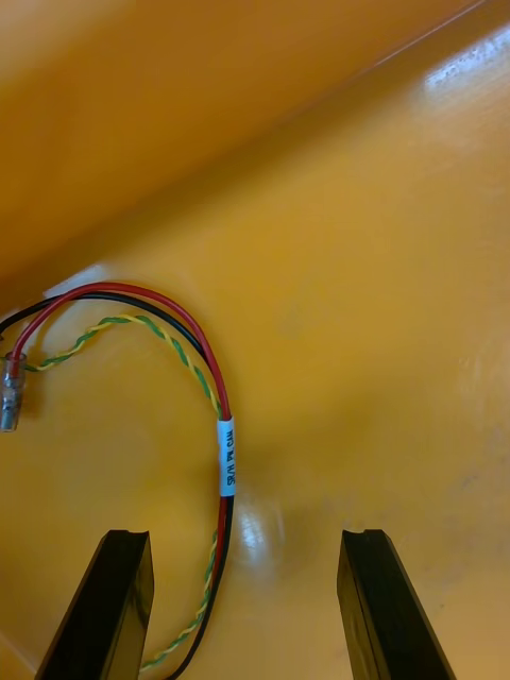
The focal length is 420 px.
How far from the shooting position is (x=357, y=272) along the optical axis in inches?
4.14

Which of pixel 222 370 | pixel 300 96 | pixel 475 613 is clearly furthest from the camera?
pixel 475 613

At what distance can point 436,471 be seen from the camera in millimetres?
121

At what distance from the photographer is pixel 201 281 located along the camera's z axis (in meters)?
0.11

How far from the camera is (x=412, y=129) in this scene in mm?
96

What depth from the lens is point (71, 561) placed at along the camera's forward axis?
133mm

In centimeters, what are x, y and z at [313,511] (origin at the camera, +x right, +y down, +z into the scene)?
(2.0, 5.2, 12.6)

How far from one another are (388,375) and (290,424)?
30 millimetres

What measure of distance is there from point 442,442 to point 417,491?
1.7cm

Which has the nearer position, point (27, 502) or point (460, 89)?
point (460, 89)

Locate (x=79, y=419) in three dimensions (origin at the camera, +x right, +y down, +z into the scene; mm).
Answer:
(-47, 23, 118)

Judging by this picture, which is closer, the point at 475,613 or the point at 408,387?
the point at 408,387

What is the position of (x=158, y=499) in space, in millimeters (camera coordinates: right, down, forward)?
(-26, 48, 126)

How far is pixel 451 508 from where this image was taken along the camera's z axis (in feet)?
0.41

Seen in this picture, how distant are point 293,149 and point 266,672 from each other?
16.8 cm

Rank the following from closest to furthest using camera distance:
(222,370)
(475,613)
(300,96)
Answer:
(300,96) → (222,370) → (475,613)

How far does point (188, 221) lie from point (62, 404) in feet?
0.20

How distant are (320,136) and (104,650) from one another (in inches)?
4.42

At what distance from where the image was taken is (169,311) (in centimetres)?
10.9

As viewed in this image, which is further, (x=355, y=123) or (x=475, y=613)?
(x=475, y=613)

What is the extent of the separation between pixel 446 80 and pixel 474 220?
0.105ft

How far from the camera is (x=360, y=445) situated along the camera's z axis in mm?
119

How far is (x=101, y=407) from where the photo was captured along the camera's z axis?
0.12 metres
